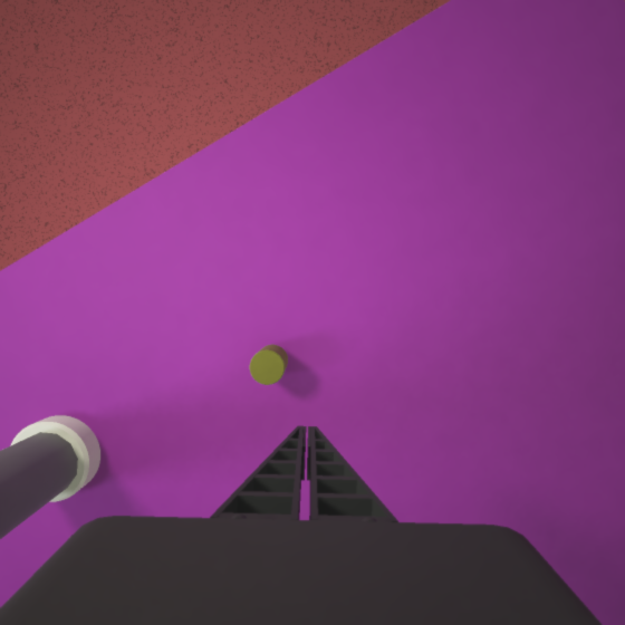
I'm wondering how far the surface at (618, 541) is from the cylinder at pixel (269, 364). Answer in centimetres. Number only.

45.0

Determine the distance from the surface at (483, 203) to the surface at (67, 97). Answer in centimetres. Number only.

157.3

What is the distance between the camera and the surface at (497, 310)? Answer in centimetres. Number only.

33.0

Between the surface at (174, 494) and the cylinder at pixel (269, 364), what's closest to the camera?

cylinder at pixel (269, 364)

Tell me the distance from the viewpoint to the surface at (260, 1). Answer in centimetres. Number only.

112.4

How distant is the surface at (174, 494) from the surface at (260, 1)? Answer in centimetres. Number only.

159.8

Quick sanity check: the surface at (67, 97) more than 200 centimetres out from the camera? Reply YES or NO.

NO.

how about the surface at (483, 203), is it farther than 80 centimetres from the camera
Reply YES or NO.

NO.

